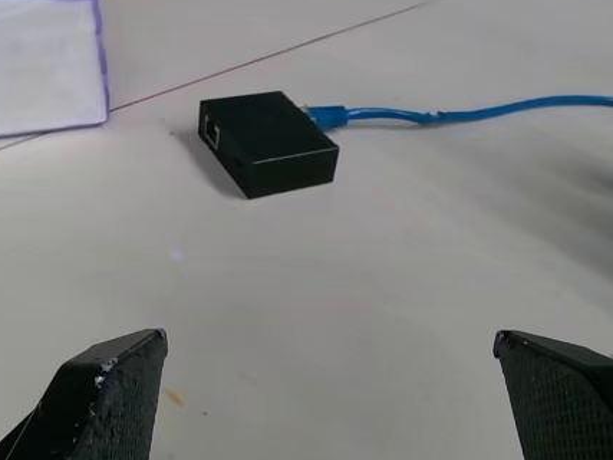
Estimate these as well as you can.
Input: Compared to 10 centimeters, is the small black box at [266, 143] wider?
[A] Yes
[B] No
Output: B
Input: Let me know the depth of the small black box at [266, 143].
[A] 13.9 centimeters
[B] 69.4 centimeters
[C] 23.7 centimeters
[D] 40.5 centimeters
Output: C
